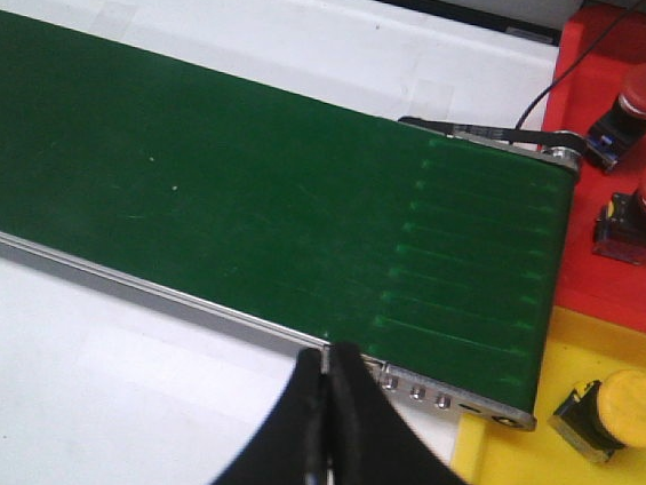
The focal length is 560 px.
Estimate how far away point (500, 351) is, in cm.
29.6
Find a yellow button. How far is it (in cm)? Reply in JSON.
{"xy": [638, 407], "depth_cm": 27.9}
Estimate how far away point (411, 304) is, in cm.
30.6
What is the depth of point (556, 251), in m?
0.319
